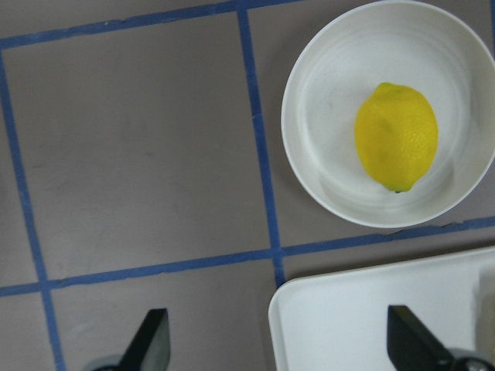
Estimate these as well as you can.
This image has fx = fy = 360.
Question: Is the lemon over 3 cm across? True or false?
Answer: True

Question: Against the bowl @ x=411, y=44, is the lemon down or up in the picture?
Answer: Down

